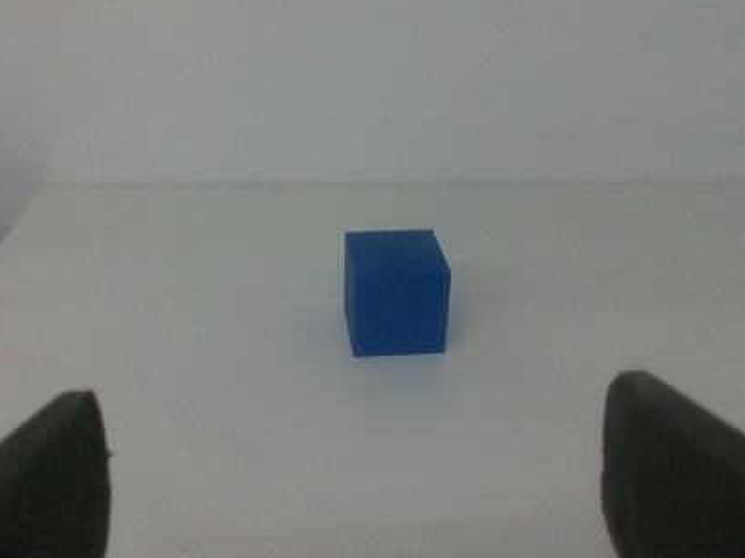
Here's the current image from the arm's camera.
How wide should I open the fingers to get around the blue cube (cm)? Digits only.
5.4
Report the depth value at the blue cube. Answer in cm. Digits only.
41.6
